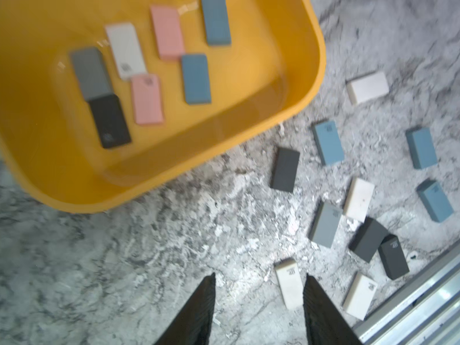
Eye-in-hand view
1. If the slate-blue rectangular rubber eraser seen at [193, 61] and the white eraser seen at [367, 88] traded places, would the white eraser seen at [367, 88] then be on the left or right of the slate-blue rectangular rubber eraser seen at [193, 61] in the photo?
left
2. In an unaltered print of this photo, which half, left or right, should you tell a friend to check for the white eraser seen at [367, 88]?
right
